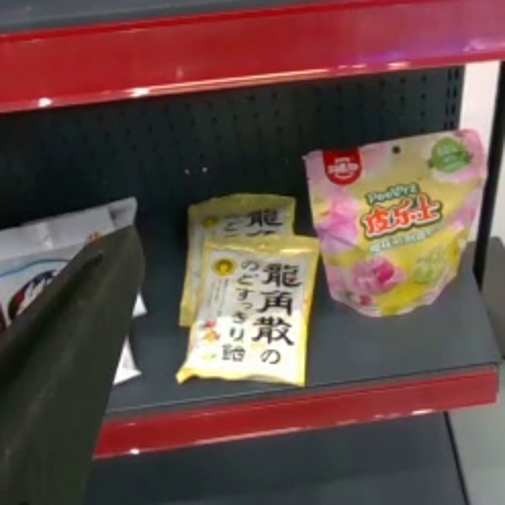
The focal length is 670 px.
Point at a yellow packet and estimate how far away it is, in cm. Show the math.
Pixel: (250, 332)
Opposite edges: (199, 304), (308, 316)
Apparent size = √((308 − 199)² + (316 − 304)²) = 110 px
True size ≈ 12.1 cm
Distance from the camera = focal length × true size ÷ apparent size = 670 × 12.1 ÷ 110 = 73.7 cm
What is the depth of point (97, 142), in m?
0.782
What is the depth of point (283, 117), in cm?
79.5
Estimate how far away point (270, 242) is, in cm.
79.6
